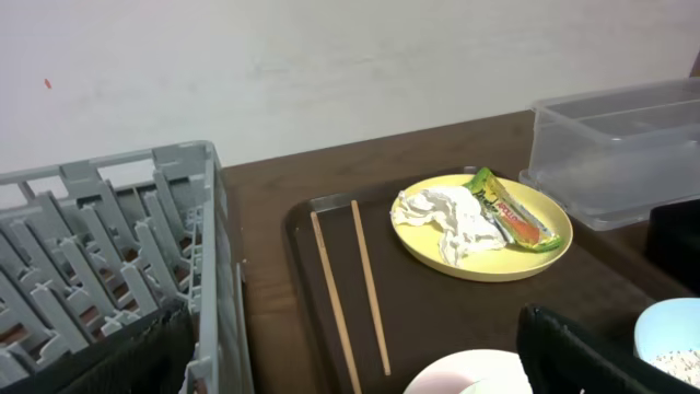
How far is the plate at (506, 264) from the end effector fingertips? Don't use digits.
eleven inches
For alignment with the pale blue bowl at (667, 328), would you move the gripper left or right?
right
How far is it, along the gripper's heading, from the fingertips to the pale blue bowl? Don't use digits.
four inches
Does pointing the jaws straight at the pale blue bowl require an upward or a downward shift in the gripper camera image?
down
